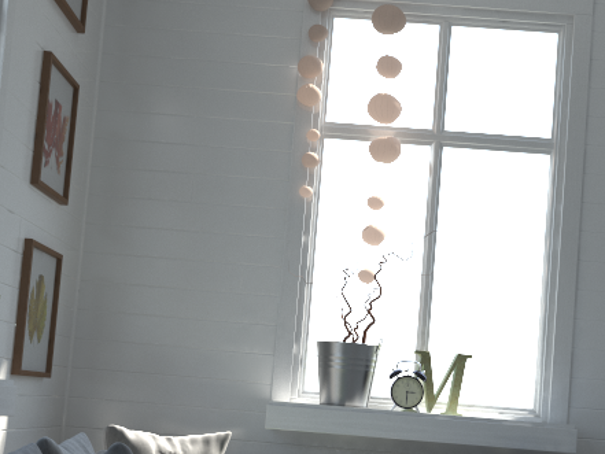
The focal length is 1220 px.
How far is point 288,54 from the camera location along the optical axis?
632cm

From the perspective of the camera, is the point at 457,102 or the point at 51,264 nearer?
the point at 51,264

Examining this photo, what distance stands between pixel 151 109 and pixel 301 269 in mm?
1131

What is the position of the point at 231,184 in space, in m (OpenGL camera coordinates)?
(-0.36, 0.21, -6.24)

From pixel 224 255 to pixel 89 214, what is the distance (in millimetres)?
721

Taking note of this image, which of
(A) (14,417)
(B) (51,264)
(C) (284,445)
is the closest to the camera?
(A) (14,417)

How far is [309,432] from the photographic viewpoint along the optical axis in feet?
19.8

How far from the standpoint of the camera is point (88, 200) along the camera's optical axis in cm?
625

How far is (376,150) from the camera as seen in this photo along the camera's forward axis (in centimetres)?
607

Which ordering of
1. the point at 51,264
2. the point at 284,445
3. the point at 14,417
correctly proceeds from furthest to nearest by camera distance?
the point at 284,445 → the point at 51,264 → the point at 14,417

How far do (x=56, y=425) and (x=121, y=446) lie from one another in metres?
1.50

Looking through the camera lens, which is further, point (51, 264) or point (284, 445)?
point (284, 445)

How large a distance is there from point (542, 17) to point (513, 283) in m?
1.38

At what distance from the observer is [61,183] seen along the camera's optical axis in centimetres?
564

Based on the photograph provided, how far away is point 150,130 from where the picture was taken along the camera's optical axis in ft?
20.6

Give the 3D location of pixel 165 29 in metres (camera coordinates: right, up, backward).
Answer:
(-0.71, 1.02, -6.37)

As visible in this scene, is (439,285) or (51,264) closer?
(51,264)

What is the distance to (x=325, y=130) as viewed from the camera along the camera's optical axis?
248 inches

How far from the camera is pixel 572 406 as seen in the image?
6013 mm

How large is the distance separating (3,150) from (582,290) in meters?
2.96

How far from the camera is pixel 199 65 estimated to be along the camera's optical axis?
6334 mm

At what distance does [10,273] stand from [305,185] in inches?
69.5

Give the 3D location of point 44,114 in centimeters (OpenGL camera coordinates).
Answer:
(-110, 48, -525)
